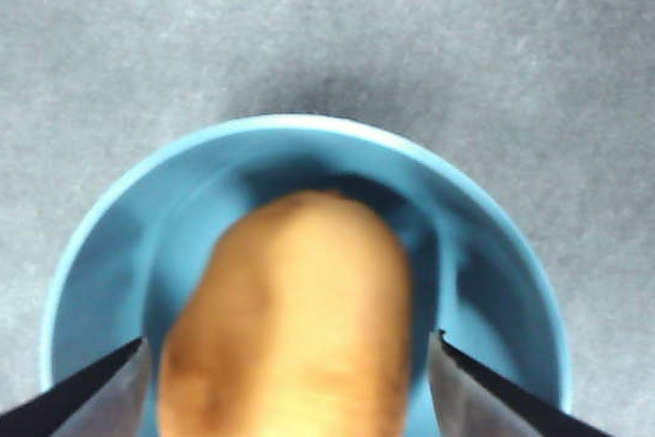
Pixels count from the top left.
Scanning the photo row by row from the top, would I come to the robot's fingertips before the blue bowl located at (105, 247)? no
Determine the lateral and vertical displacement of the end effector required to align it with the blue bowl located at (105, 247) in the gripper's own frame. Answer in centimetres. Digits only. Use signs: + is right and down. [-4.8, -2.2]
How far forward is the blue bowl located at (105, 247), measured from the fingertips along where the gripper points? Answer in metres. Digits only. 0.012
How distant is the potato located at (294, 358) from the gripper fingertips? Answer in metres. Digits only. 0.016
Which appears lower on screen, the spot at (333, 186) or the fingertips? the fingertips
